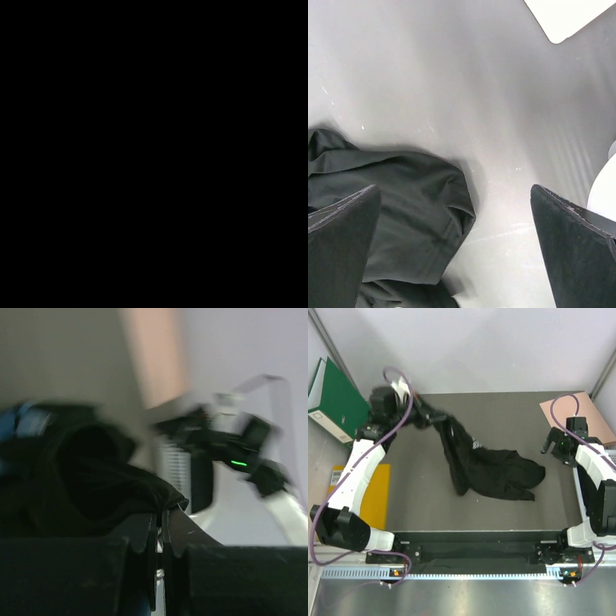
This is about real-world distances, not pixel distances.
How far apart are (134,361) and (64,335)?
0.219m

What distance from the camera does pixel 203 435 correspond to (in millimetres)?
524

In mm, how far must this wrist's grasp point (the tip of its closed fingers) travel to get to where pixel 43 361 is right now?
391

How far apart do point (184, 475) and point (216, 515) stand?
31.1 cm

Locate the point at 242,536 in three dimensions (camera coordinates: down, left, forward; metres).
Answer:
(0.264, -0.314, 0.876)

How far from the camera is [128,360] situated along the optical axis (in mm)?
629

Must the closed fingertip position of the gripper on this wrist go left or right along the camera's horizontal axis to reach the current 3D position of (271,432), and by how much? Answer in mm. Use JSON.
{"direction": "right", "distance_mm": 228}

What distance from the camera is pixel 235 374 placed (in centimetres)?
77.7

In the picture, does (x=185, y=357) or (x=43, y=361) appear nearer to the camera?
(x=43, y=361)

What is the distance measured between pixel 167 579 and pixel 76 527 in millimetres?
151

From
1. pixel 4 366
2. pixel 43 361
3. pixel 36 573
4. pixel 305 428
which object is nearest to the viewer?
pixel 36 573

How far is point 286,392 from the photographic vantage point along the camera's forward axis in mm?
715

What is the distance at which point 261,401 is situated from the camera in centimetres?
75.6

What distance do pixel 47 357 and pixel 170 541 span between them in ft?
1.502

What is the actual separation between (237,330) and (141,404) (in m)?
0.378

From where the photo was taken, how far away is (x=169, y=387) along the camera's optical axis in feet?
2.658

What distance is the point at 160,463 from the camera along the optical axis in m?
0.728

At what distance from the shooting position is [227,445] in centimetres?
51.0

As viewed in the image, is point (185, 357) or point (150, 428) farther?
point (185, 357)

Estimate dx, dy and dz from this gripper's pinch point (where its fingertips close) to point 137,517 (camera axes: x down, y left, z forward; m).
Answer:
(0.002, 0.010, -0.051)

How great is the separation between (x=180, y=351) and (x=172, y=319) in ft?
0.340

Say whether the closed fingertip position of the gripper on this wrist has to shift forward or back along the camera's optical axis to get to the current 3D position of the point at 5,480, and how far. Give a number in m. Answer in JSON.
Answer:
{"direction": "forward", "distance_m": 0.165}

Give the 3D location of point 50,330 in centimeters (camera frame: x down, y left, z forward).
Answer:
(-23.2, 18.2, 44.1)

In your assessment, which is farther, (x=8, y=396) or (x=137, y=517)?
(x=8, y=396)

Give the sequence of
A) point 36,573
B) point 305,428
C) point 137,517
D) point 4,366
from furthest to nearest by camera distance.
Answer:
point 305,428 → point 4,366 → point 137,517 → point 36,573

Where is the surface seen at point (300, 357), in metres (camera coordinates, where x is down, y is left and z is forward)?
(-0.290, -0.405, 0.678)

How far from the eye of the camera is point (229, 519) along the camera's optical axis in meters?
0.891
